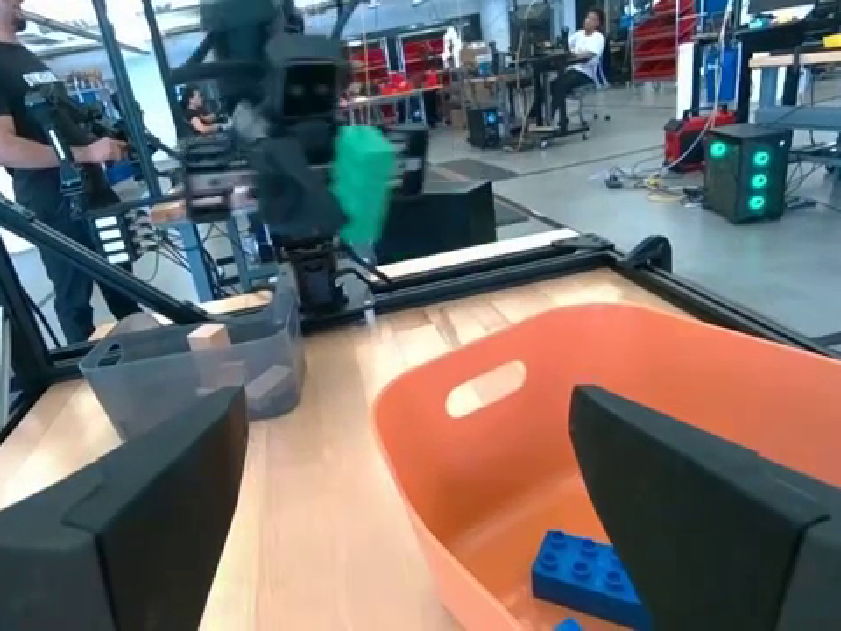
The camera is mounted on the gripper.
Ignoring the half of the frame that the blue block near 580,579 is in, which half remains to look at, right or left? -> Left.
If only the left half of the picture were blacked out, would the blue block near 580,579 be mostly blacked out too? -> No.
The orange bin near 833,418 would vanish from the frame earliest under a pan in which direction, right or left? -> Left.
To turn away from the orange bin near 833,418, should the wrist camera pan left or right? -> Left.
